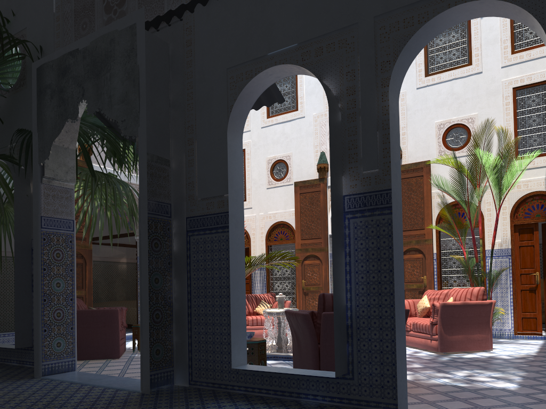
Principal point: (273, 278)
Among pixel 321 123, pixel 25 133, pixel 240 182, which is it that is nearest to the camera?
pixel 240 182

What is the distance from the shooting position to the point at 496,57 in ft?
20.7

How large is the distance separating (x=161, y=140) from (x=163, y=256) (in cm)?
77

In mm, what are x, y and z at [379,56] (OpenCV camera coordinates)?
(538, -1121, 2361)

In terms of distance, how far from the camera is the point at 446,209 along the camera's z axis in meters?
5.87

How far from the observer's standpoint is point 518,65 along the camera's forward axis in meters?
6.15

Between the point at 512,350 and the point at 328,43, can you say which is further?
the point at 512,350

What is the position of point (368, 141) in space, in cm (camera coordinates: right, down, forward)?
(49, -70, 238)

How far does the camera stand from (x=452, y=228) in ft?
19.4

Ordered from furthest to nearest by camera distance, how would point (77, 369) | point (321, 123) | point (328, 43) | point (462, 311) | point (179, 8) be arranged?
1. point (321, 123)
2. point (462, 311)
3. point (77, 369)
4. point (179, 8)
5. point (328, 43)

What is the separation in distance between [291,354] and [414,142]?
4007mm

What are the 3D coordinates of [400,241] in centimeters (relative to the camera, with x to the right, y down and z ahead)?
(62, -18, 225)

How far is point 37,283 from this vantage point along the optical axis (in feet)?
11.5

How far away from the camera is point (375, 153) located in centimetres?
236

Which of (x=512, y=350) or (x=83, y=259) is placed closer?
(x=512, y=350)

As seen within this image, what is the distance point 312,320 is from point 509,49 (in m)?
5.18

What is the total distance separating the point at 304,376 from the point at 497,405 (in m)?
1.18

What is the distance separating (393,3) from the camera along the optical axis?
91.2 inches

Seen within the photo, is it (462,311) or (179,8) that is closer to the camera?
(179,8)

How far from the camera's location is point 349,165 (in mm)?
2443

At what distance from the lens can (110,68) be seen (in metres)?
3.05

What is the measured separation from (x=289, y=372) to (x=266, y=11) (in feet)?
6.83

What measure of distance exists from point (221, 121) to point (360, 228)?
1.17m
